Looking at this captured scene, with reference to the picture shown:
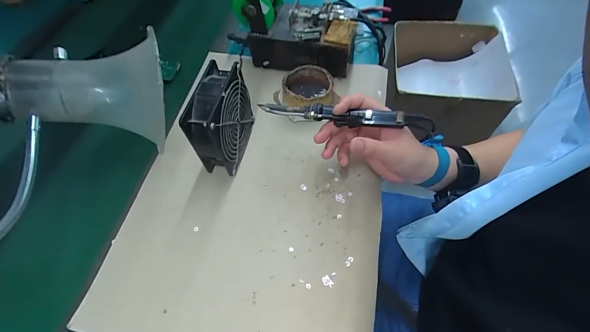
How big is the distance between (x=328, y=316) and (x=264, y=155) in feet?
0.799

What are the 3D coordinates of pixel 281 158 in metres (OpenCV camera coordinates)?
(-0.021, -0.012, 0.457)

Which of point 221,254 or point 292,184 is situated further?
point 292,184

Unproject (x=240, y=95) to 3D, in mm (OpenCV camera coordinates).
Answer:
(-77, -98, 412)

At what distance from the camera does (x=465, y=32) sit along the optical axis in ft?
3.716

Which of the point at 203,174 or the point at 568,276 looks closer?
the point at 568,276

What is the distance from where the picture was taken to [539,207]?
25.6 centimetres

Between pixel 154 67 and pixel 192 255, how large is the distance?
0.798 ft

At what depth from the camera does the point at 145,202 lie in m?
0.421

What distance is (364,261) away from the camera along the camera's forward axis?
0.369m

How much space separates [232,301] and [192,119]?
0.227 meters

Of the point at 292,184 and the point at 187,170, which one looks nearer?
the point at 292,184

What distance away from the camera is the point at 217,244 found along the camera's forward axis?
15.40 inches

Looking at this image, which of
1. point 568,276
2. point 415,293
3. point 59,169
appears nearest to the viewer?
point 568,276

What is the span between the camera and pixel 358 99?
0.370 meters

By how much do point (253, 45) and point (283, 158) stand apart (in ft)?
0.746

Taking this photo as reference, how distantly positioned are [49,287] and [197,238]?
0.217m

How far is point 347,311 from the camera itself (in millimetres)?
334

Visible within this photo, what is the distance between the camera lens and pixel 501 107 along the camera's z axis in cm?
96.7

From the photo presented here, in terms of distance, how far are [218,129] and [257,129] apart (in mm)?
120

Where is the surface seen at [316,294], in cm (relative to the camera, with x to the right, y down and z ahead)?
(2.5, 15.1, 34.5)

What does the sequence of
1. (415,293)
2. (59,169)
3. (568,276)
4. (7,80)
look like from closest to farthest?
(568,276) → (7,80) → (59,169) → (415,293)

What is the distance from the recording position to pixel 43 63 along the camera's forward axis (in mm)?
351
